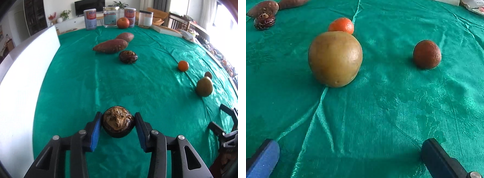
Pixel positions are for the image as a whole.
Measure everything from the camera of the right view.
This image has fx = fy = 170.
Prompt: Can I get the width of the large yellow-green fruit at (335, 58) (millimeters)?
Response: I'd put it at 43 millimeters.

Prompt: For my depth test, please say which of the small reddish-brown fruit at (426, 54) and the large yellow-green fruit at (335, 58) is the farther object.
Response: The small reddish-brown fruit is further.

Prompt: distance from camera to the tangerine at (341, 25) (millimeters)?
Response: I'd say 198 millimeters.

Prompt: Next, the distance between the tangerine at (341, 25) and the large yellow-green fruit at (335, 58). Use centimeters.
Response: 9.5 centimeters or so.

